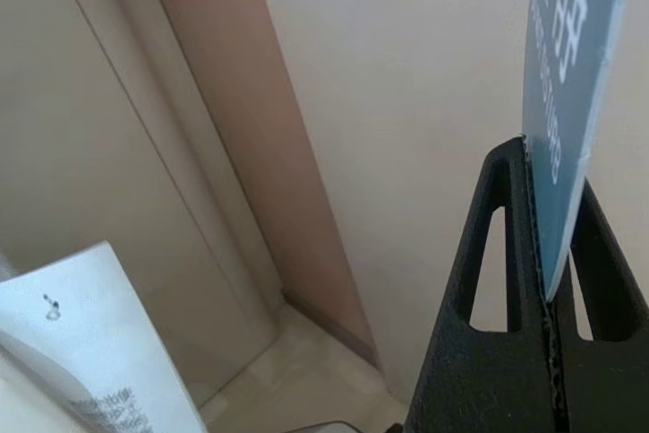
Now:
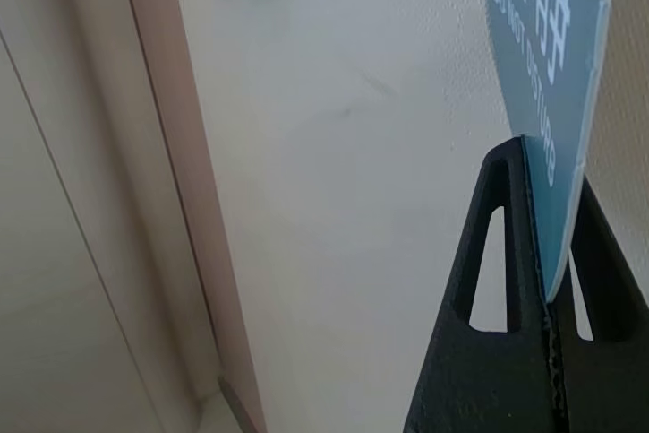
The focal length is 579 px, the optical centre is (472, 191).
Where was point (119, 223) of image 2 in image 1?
[175, 166]
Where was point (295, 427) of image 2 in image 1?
[360, 211]
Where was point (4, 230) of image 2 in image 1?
[102, 179]
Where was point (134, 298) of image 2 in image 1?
[201, 228]
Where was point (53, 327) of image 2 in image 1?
[152, 256]
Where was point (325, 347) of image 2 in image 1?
[369, 99]
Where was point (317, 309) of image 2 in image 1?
[358, 74]
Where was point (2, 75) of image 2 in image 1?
[73, 57]
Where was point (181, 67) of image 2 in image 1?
[200, 13]
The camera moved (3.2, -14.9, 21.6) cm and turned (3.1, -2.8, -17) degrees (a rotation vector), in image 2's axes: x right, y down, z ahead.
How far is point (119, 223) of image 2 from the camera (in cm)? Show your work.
Same point in image 1: (175, 166)
Lens distortion: small
Corrected for the turn = (175, 166) rotated by (-3.1, 2.8, 17) degrees = (226, 118)
Shift in x = 226 − 119 = 107 px
Pixels from centre = 226 − 472 = -246 px
Depth = (focal length × move right − pixels from centre × move ahead) ÷ shift = (579 × 3.2 − (-246) × 21.6) ÷ 107 = (1852.8 − (-5313.6)) ÷ 107 = 7166.4 ÷ 107 = 67.0 cm
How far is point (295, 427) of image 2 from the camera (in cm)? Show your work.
Same point in image 1: (360, 211)
Lens distortion: small
Corrected for the turn = (360, 211) rotated by (-3.1, 2.8, 17) degrees = (383, 212)
Shift in y = 212 − 427 = -215 px
Pixels from centre = 212 − 191 = 21 px
Depth = (focal length × move down − pixels from centre × move ahead) ÷ shift = (579 × (-14.9) − 21 × 21.6) ÷ (-215) = (-8627.1 − 453.6) ÷ (-215) = -9080.7 ÷ (-215) = 42.2 cm
